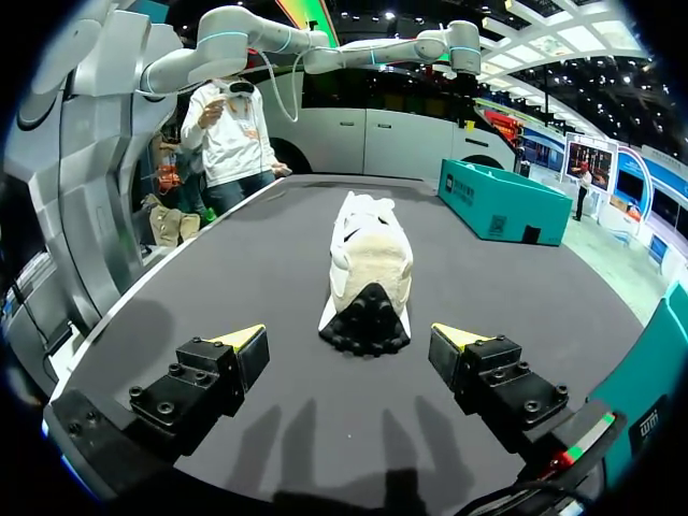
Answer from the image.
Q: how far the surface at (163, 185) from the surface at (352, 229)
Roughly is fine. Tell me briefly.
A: Around 101 inches, point to point.
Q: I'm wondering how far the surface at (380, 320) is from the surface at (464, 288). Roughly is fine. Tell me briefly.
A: Roughly 7 inches in a straight line.
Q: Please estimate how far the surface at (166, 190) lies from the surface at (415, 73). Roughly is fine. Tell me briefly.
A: Around 120 inches.
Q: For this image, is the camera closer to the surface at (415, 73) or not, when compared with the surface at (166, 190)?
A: no
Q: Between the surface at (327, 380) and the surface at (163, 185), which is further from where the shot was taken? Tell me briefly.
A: The more distant is the surface at (163, 185).
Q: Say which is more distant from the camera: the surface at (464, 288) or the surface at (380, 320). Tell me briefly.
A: That would be the surface at (464, 288).
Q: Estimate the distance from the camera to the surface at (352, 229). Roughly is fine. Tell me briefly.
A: Approximately 8 inches.
